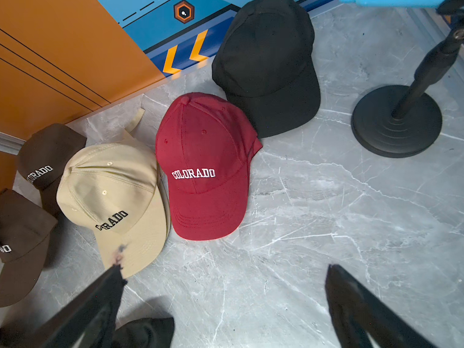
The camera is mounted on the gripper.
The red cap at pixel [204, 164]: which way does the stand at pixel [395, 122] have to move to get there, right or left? left
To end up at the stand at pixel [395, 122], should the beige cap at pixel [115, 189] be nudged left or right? right
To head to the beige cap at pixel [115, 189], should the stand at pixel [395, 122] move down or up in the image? down
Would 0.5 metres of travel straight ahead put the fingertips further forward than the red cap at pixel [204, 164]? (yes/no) yes
